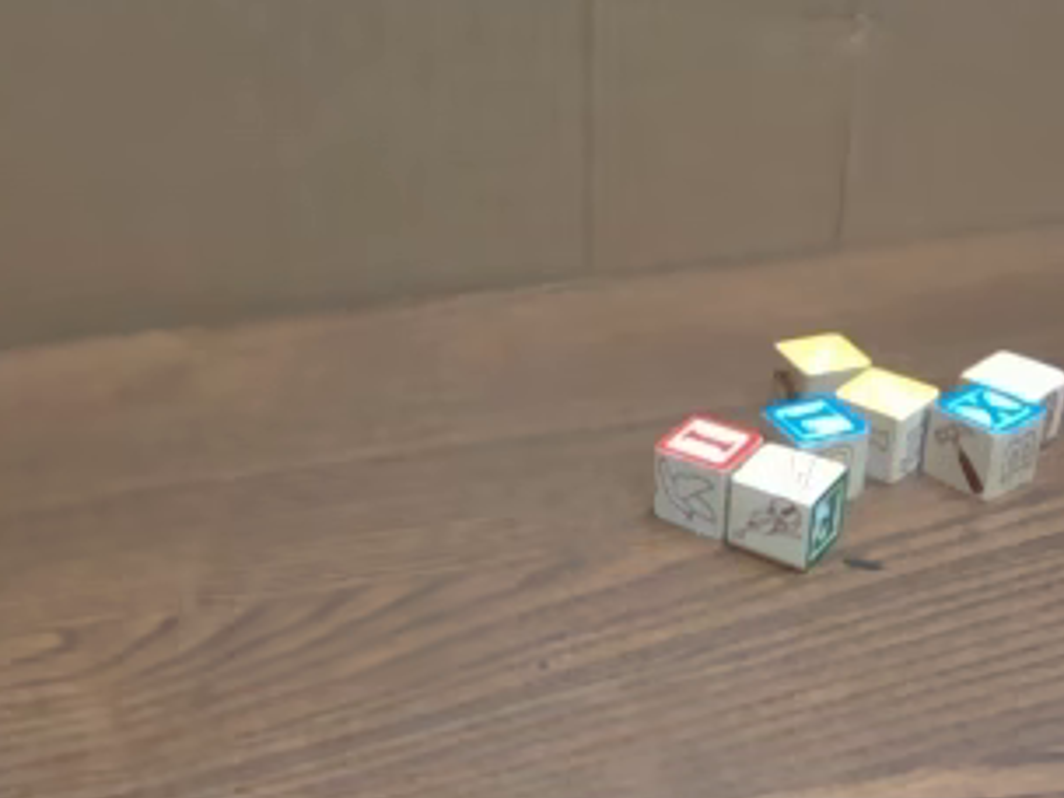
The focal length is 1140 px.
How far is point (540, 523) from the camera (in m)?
0.431
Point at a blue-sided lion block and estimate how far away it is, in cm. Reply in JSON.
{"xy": [820, 425], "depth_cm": 42.0}
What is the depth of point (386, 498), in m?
0.453
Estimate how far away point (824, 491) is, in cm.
38.4
